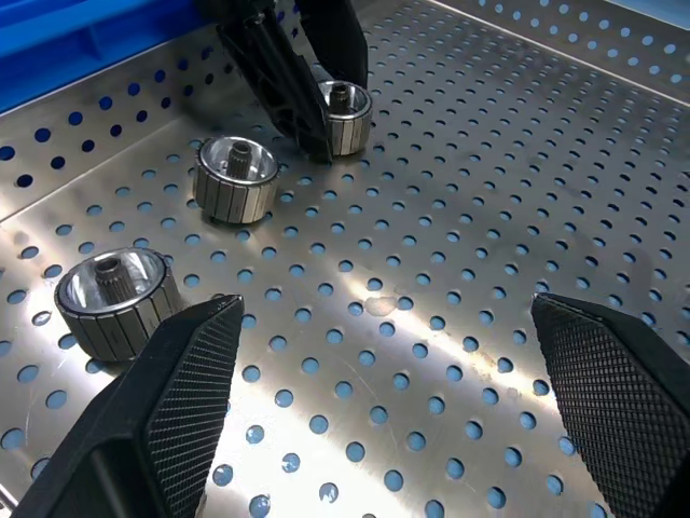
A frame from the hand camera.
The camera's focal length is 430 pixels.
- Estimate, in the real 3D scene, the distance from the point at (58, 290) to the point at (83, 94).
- 9.9 centimeters
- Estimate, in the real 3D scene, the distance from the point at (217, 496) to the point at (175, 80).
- 20.5 centimeters
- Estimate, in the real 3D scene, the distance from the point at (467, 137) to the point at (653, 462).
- 24.1 centimeters
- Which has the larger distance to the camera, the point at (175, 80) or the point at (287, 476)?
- The point at (175, 80)
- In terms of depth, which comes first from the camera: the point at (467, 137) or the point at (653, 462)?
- The point at (653, 462)
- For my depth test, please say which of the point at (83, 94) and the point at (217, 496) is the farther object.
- The point at (83, 94)
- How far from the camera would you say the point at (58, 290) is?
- 14.9 centimeters
